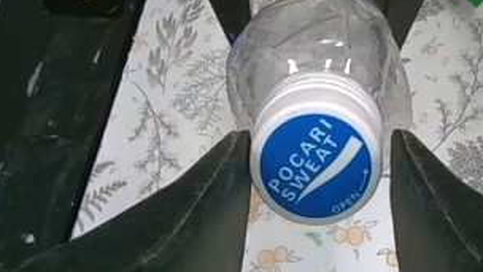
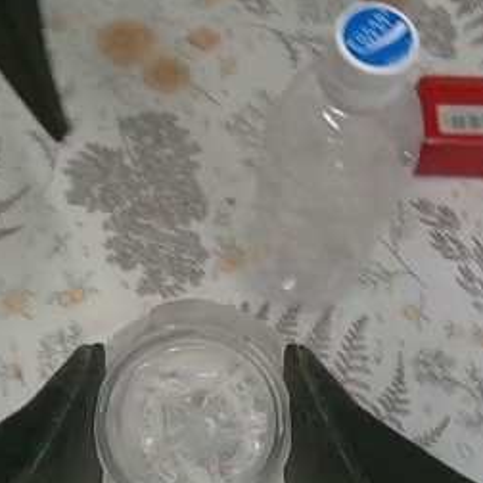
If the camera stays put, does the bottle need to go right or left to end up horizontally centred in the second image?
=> left
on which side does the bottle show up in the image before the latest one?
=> right
